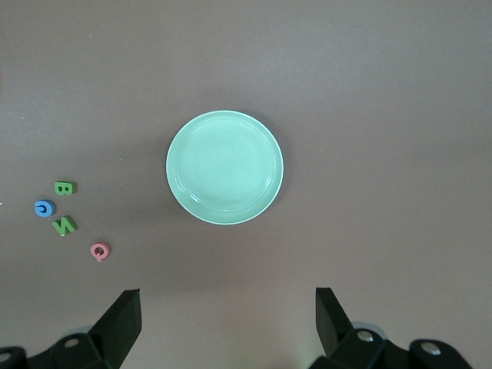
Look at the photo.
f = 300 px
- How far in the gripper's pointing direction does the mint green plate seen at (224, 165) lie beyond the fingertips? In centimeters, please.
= 36.7
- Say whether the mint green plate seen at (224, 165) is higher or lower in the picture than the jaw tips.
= higher
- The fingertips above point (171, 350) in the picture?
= yes
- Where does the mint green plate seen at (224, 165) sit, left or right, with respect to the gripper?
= left
